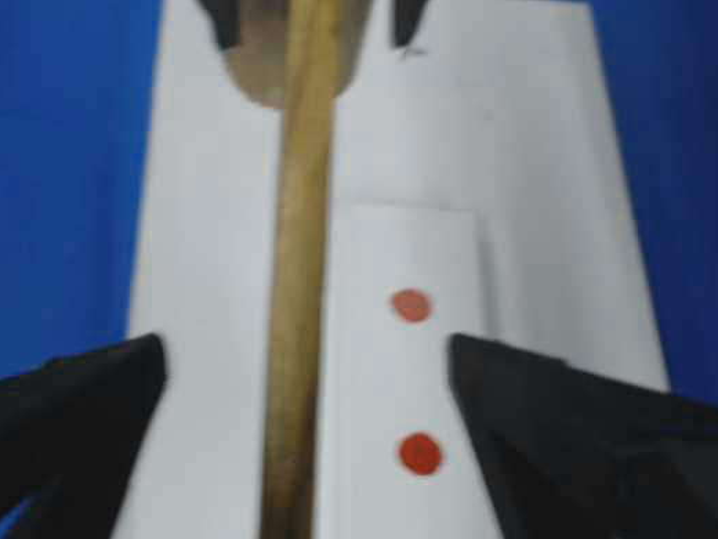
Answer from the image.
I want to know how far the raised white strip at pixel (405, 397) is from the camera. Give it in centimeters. 33.8 centimeters from the camera.
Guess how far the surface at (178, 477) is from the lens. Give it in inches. About 13.2 inches.
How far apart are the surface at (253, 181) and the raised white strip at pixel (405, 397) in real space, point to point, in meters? Straight line: 0.120 meters.
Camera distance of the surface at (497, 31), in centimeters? That's 46.1 centimeters.
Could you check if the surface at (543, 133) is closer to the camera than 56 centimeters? Yes.
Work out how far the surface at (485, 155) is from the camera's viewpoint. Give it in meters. The camera is 0.419 meters from the surface at (485, 155).
